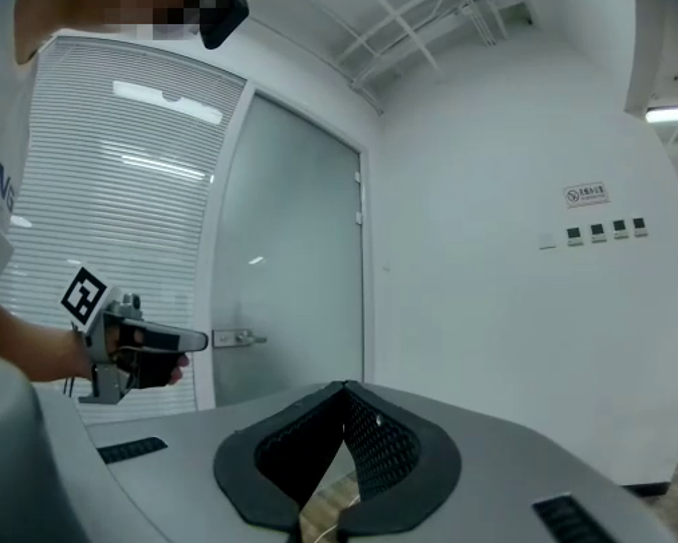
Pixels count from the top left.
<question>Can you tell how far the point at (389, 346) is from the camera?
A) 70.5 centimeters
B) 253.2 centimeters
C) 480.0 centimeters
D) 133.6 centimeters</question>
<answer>D) 133.6 centimeters</answer>
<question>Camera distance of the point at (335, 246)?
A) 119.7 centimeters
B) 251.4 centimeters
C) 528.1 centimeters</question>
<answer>A) 119.7 centimeters</answer>
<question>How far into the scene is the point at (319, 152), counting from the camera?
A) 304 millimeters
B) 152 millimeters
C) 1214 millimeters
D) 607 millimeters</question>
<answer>C) 1214 millimeters</answer>
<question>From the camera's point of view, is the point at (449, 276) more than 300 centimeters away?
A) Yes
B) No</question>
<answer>B) No</answer>
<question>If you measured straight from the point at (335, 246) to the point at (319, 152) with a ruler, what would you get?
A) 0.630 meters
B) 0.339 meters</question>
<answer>A) 0.630 meters</answer>
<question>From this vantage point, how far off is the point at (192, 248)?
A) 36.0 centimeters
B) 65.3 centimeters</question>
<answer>B) 65.3 centimeters</answer>
